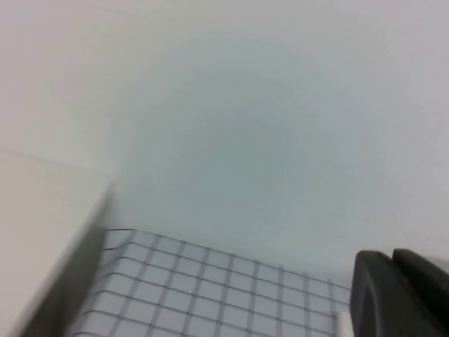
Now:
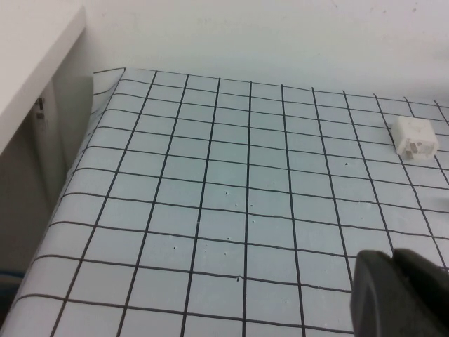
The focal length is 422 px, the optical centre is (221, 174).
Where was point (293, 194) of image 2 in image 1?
out of view
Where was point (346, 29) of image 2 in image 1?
[310, 228]
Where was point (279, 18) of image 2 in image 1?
[259, 212]
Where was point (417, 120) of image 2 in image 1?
hidden
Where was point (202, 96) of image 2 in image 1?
[190, 265]
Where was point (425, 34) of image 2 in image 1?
[372, 241]
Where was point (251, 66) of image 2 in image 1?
[234, 241]
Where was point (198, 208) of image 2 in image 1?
out of view
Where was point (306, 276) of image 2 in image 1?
out of view
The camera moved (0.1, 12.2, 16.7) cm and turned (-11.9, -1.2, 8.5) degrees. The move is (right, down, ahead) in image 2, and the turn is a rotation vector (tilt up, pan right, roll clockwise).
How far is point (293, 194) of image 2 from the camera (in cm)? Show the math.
Same point in image 1: out of view, so can't triangulate
Depth by eye ≈ 46.9 cm
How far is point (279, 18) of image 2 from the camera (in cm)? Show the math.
Same point in image 1: (259, 212)
Lens distortion: small
Corrected for the turn = (259, 212) rotated by (11.9, 1.2, -8.5) degrees = (267, 118)
Parallax in y = 118 − 18 = 100 px
Pixels from centre = 118 − 174 = -56 px
Depth = (focal length × move down − pixels from centre × move ahead) / parallax = (422 × 12.2 − (-56) × 16.7) / 100 = (5148.4 − (-935.2)) / 100 = 6083.6 / 100 = 60.8 cm
